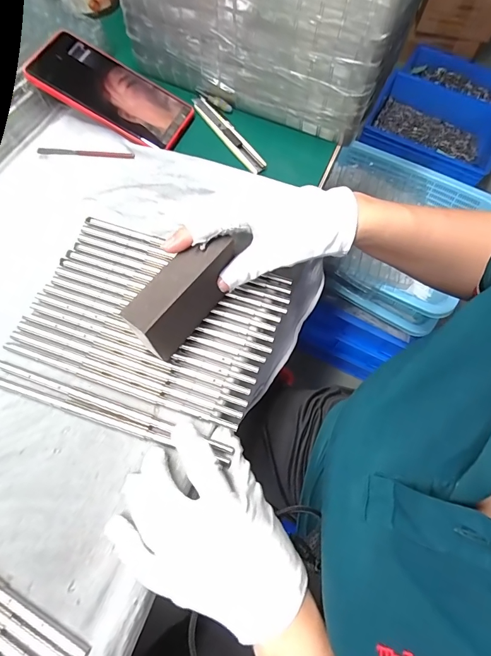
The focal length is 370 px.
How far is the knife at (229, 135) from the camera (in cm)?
41.7
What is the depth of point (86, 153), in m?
0.403
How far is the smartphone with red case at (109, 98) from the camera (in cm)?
40.2
